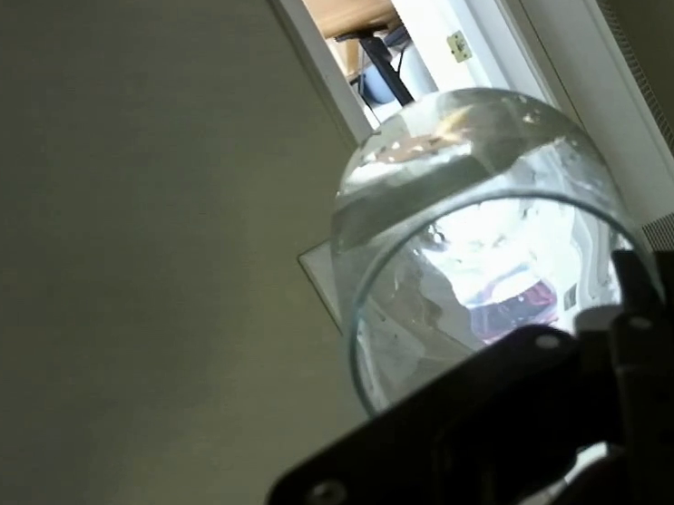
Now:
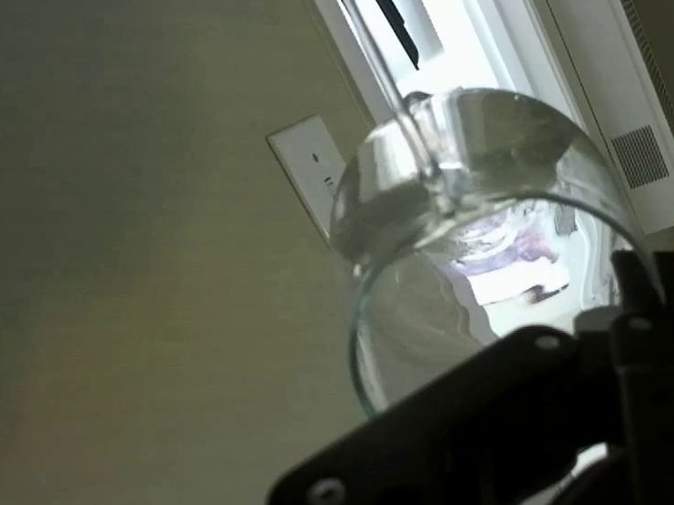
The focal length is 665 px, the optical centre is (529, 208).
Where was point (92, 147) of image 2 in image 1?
[121, 281]
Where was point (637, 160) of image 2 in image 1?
[671, 245]
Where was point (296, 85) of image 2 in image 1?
[325, 201]
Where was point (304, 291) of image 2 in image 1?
[336, 416]
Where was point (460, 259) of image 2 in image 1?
hidden
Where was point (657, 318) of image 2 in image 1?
on the gripper
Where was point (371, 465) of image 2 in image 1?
on the gripper
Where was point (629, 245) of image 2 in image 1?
on the gripper
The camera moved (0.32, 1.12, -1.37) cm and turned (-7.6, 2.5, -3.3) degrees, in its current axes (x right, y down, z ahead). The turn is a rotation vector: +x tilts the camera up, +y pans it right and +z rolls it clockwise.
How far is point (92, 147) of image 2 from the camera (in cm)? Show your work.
In image 1: (121, 281)
Lens distortion: small
Without the rotation = (121, 281) rotated by (7.6, -2.5, 3.3) degrees = (80, 168)
Disparity in y = 168 - 147 = 21 px
Pixels from centre = 168 - 208 = -40 px
Depth = (focal length × move down - pixels from centre × move ahead) / disparity = (665 × 1.12 - (-40) × (-1.37)) / 21 = (744.8 - 54.8) / 21 = 690 / 21 = 32.9 cm
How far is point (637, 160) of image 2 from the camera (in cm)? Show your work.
In image 1: (671, 245)
Lens distortion: small
Without the rotation = (671, 245) rotated by (7.6, -2.5, 3.3) degrees = (641, 164)
Disparity in x = 641 - 637 = 4 px, too small to triangulate
Estimated depth ≈ 137.6 cm
